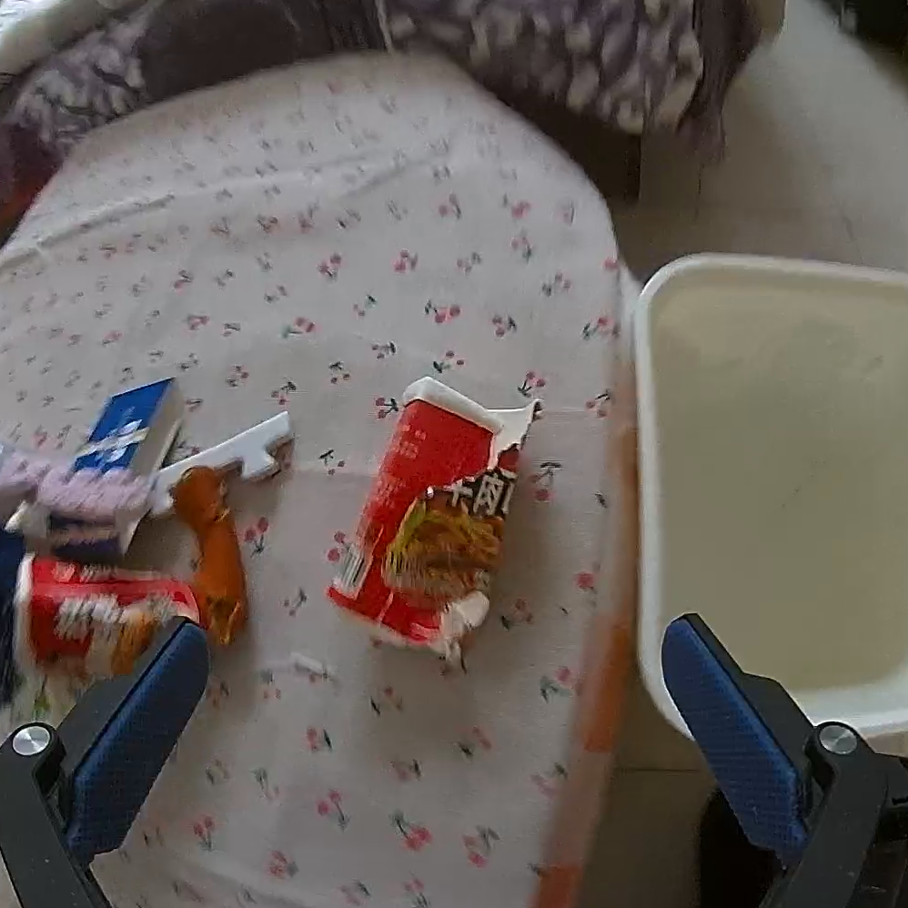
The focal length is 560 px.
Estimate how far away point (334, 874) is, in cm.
19.5
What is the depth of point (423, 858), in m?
0.19
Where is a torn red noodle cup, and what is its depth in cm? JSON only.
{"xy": [416, 570], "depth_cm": 18.6}
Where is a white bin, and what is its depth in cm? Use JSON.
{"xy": [840, 503], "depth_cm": 35.0}
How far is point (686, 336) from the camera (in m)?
0.29
